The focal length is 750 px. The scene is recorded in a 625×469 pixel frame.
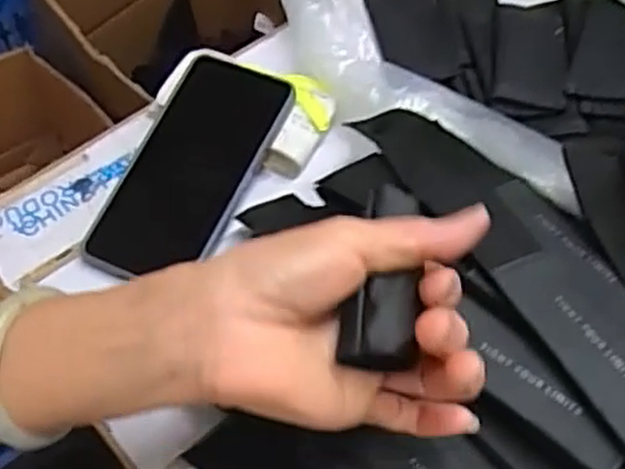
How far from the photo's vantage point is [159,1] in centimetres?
124.1

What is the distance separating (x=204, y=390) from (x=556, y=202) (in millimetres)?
259

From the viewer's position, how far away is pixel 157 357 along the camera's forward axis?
274mm

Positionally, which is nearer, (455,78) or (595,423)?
(595,423)

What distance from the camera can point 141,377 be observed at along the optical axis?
27.7cm

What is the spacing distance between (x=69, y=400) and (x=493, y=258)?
0.705 ft

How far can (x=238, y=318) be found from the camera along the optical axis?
0.272 metres

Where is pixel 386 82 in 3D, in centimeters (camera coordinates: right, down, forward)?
(4.7, -9.7, 50.5)

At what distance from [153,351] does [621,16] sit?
44.5cm

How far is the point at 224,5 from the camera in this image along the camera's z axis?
49.20 inches

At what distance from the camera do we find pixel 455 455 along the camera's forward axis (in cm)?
36.0

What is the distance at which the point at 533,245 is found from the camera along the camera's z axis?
1.295 ft

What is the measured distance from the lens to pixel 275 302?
0.908ft

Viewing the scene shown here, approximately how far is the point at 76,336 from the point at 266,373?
8.0 centimetres

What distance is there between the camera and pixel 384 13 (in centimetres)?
60.2

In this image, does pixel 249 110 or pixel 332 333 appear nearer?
pixel 332 333

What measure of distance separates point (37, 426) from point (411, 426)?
6.28 inches

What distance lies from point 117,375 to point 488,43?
0.409 metres

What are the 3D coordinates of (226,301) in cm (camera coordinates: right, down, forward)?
(-3.2, 2.5, 27.2)

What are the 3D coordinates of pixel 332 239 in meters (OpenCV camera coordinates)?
(0.007, 0.002, 0.284)

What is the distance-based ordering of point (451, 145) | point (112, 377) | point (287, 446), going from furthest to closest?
point (451, 145) → point (287, 446) → point (112, 377)

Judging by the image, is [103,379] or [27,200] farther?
[27,200]

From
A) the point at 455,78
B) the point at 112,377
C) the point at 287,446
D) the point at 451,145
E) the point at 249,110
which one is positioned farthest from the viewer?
the point at 455,78
